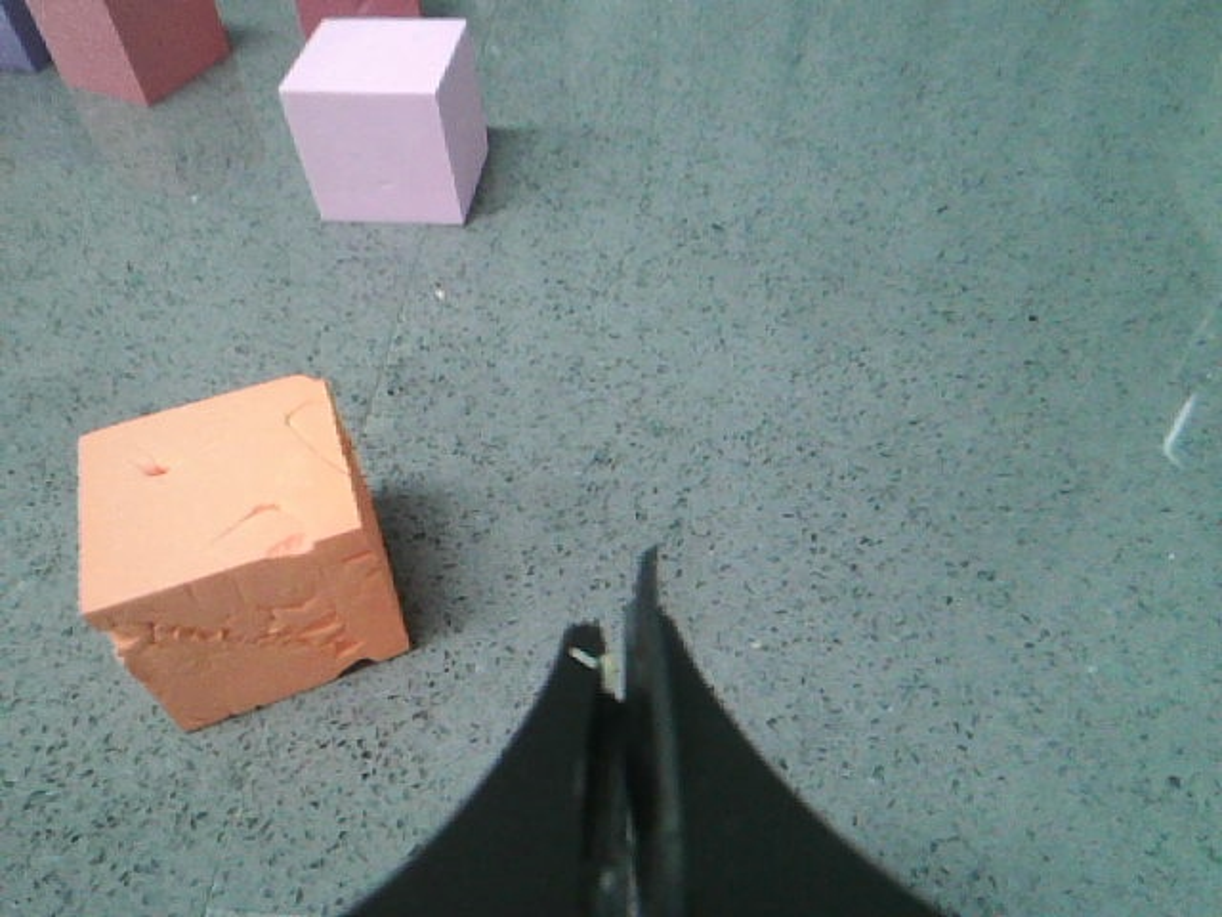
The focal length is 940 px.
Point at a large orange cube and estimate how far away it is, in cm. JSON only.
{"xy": [235, 568], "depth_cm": 21.8}
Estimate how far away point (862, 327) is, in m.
0.350
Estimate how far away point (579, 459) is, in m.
0.313
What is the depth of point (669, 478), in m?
0.306
